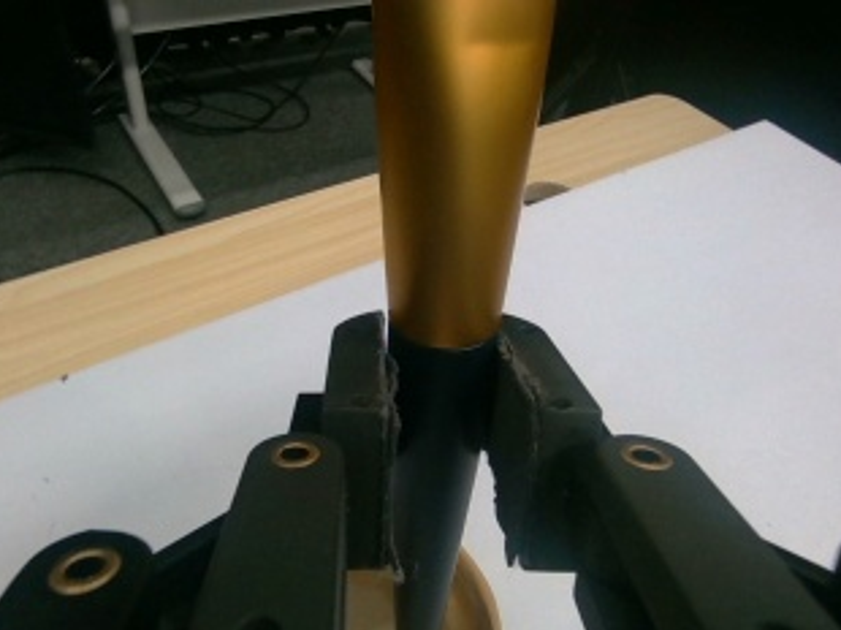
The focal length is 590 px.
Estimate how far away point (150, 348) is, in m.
0.289
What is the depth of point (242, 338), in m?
0.301
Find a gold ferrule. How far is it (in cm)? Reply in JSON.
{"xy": [459, 47], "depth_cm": 6.5}
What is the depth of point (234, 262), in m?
0.363
